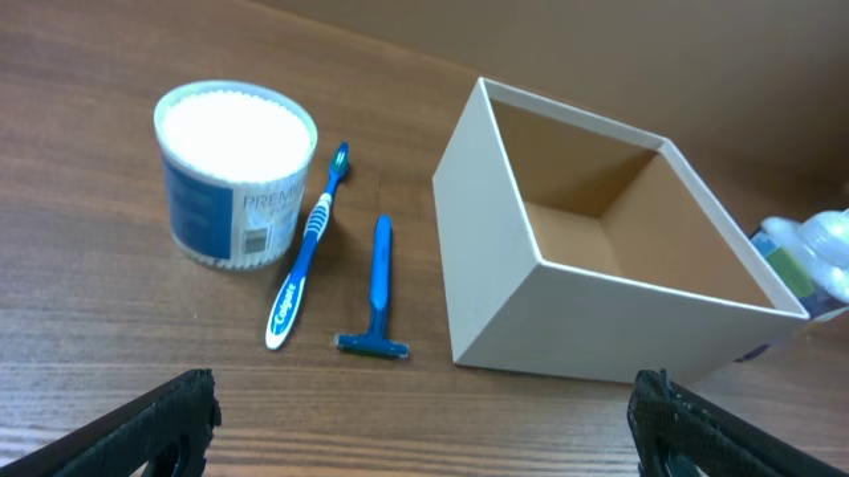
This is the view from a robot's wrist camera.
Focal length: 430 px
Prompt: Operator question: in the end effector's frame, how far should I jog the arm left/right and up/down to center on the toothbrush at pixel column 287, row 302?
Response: Left 78 millimetres; down 68 millimetres.

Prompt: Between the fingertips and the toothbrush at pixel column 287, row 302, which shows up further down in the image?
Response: The fingertips.

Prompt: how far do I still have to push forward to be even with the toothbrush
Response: 134 millimetres.

